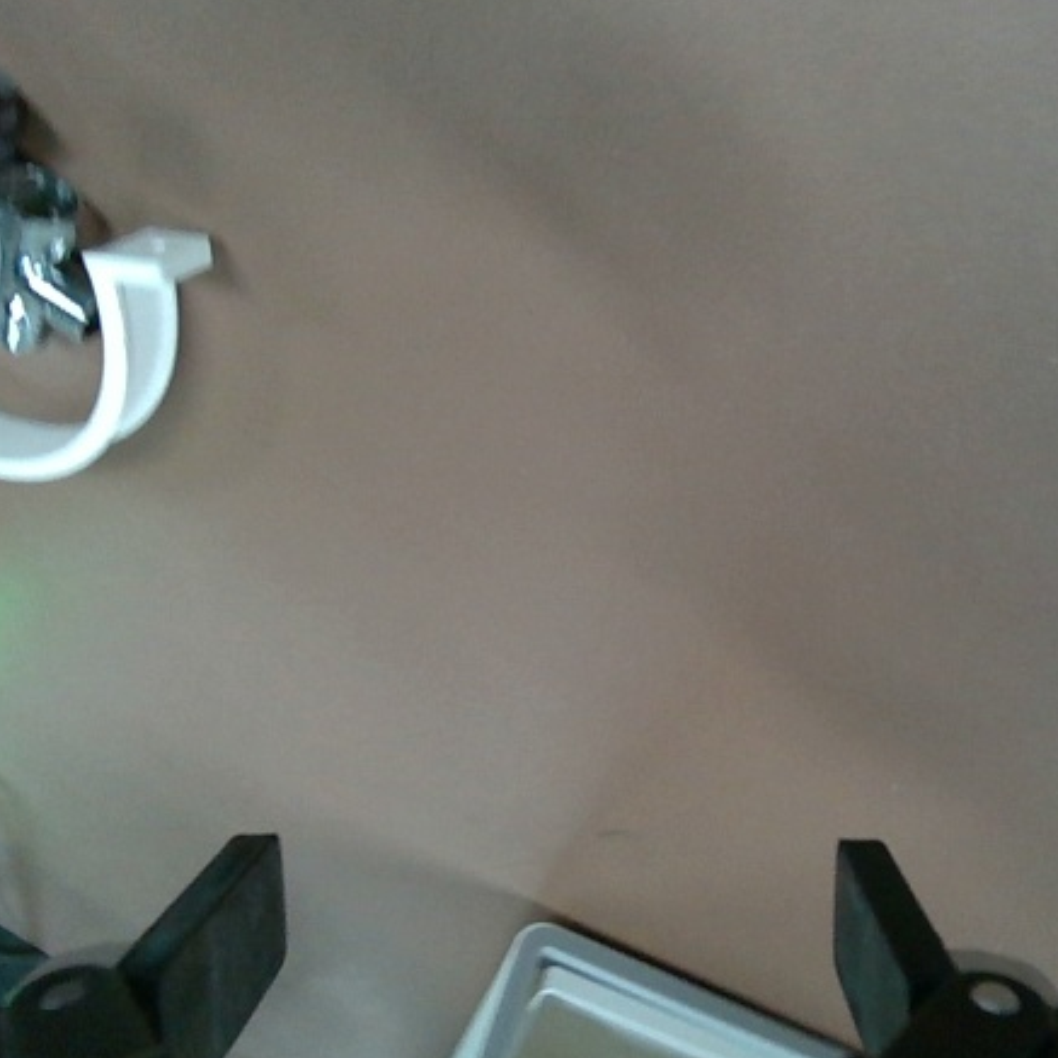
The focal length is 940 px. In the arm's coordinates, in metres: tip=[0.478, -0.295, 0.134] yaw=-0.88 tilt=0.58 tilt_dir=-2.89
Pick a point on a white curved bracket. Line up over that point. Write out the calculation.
White curved bracket: pixel (139, 269)
Where the gripper would land: (708, 481)
Offset right in the image ≈ -0.159 m
Offset up in the image ≈ 0.060 m
Image right, in the arm's axes = (cos(yaw), sin(yaw)) = (cos(-0.88), sin(-0.88)) = (0.637, -0.771)
Image up, in the arm's axes = (-sin(yaw), cos(yaw)) = (0.771, 0.637)
Move = offset right × image right + offset up × image up = -0.159 × (0.637, -0.771) + 0.060 × (0.771, 0.637) = (-0.055, 0.161) m
New position = tip + move = (0.478, -0.295) + (-0.055, 0.161) = (0.423, -0.134) m
Distance to move = √((-0.055)² + 0.161²) = 0.170 m
Lined up before the move (within 0.02 m)? 0.170 ≥ 0.02, so no
